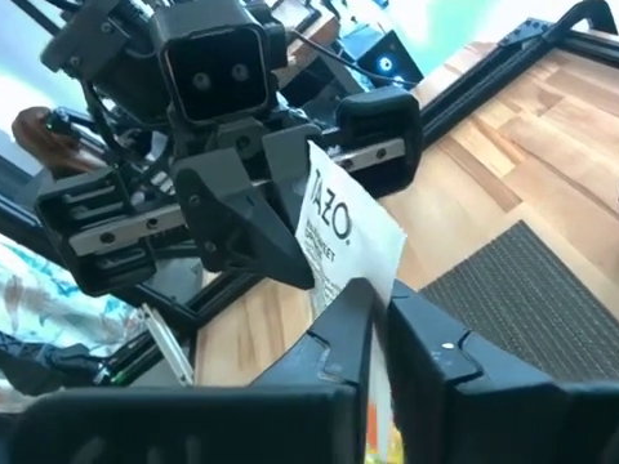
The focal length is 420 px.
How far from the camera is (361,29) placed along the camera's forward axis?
85.04 inches

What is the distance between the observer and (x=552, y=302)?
0.360m

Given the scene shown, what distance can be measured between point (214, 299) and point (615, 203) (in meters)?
0.601

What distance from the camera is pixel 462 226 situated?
0.487 meters

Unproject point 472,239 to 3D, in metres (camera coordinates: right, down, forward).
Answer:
(0.185, 0.008, 0.467)

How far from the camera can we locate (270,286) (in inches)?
27.19

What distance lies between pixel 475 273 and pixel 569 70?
1.029ft

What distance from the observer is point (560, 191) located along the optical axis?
16.61 inches

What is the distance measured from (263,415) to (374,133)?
212 mm

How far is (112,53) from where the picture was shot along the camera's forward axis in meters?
0.234

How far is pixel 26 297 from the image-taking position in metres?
2.597

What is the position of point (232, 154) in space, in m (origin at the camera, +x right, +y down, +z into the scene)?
(-0.034, -0.035, 0.192)

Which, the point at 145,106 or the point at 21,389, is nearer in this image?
the point at 145,106

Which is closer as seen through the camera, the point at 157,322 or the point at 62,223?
the point at 62,223

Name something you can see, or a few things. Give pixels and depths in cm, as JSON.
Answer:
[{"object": "sachet", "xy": [348, 273], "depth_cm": 11.1}]

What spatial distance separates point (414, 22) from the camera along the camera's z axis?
2.162 meters

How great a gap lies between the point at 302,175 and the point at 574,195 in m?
0.351

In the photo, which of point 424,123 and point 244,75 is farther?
point 424,123
